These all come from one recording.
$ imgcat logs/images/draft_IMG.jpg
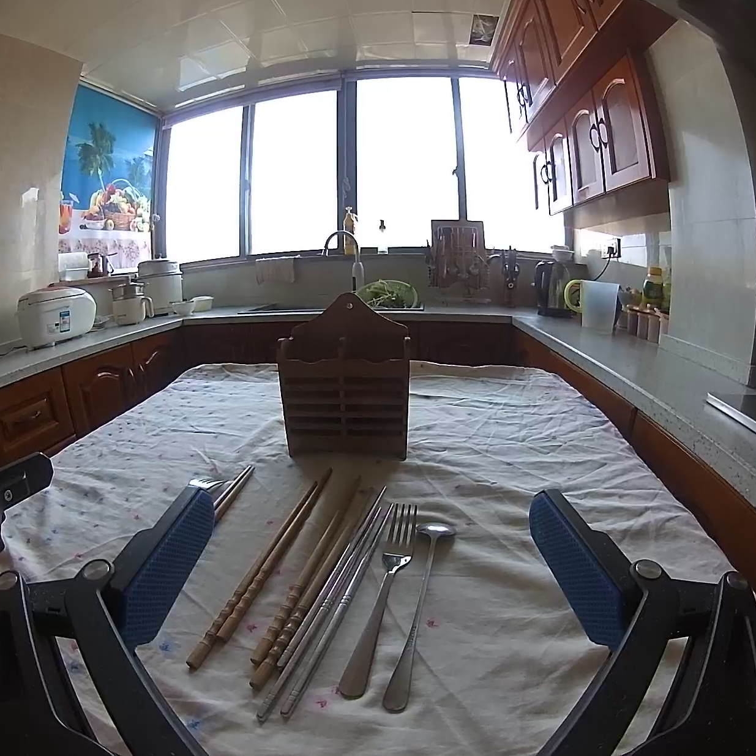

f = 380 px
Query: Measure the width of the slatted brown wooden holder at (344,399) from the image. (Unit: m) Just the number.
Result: 0.144
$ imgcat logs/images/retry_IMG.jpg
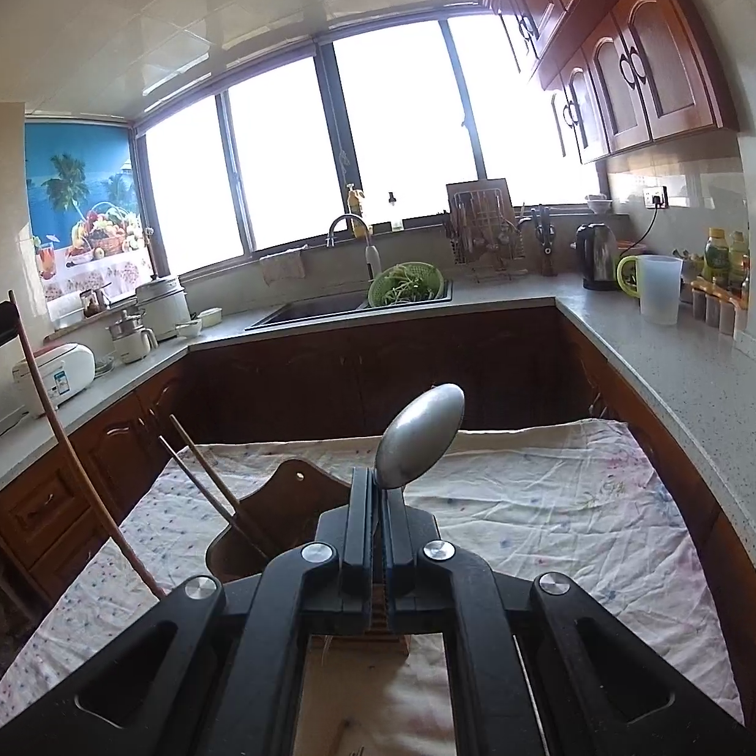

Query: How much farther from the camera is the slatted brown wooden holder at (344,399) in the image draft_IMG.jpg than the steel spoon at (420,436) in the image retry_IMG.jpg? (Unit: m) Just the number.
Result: 0.312
